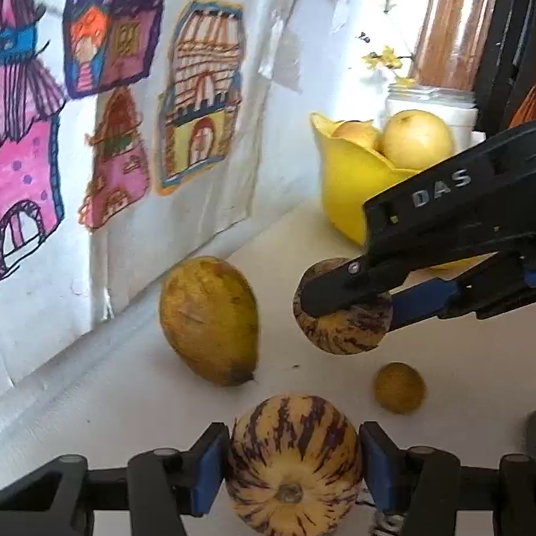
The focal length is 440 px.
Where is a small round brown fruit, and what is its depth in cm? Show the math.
Pixel: (399, 387)
Endpoints: (373, 379), (425, 398)
Apparent size = √((425 - 373)² + (398 - 379)²) = 55 px
True size ≈ 3.0 cm
Depth = focal length × true size / apparent size = 440 × 3.0 / 55 = 24.0 cm
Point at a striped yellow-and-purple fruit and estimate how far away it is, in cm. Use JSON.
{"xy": [293, 469], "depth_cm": 11.5}
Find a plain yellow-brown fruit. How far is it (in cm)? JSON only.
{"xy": [210, 320], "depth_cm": 20.2}
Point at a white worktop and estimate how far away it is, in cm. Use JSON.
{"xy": [477, 355], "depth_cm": 29.3}
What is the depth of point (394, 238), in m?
0.153
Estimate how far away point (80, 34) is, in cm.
11.2
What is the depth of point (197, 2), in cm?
16.1
